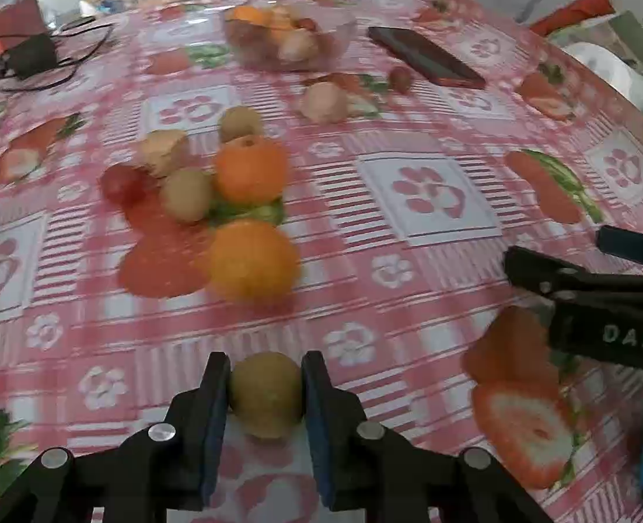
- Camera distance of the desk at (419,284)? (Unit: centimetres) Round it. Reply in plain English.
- I'd say 15 cm.
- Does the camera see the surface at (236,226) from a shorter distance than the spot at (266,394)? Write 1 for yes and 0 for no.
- 0
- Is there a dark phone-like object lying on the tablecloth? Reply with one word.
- Yes
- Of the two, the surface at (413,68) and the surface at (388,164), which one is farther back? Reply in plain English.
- The farther one is the surface at (413,68).
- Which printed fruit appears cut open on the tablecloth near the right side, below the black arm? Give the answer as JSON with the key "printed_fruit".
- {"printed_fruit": "strawberry"}
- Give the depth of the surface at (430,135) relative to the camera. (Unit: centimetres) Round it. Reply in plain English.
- Maybe 24 cm.
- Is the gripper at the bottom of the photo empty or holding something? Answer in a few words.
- Holding a round tan item
